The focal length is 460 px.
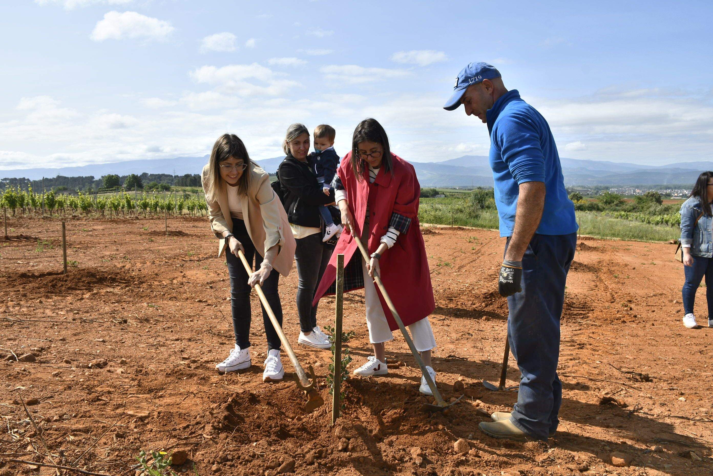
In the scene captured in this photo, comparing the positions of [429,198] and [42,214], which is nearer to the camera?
[42,214]

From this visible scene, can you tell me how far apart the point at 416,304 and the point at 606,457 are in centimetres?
139

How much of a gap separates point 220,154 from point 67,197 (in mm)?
30914

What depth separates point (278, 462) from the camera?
238 centimetres

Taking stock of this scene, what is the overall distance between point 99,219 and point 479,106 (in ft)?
81.6

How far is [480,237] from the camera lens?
15805mm

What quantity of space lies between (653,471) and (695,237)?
4030 mm

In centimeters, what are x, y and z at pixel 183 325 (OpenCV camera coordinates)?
(-196, 99, 518)

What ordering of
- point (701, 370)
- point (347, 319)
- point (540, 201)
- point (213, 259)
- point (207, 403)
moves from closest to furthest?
point (540, 201) → point (207, 403) → point (701, 370) → point (347, 319) → point (213, 259)

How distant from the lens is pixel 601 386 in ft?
12.0

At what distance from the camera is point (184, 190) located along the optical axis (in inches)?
2251

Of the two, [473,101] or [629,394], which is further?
[629,394]

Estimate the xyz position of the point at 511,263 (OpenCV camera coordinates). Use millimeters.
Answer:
(809, 133, 2373)

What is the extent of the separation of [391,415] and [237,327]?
4.82 ft

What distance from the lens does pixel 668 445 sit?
2.72 metres

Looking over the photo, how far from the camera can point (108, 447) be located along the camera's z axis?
247cm

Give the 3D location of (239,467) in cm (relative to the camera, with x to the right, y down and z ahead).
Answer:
(-60, 119, 235)

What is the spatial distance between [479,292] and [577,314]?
1.51 metres

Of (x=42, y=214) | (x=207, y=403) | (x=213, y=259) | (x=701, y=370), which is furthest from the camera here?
(x=42, y=214)

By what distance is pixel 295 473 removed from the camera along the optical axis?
2.32 metres

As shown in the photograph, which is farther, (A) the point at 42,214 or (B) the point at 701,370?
(A) the point at 42,214

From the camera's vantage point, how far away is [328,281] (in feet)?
11.3

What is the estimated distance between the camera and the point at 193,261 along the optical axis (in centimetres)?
988
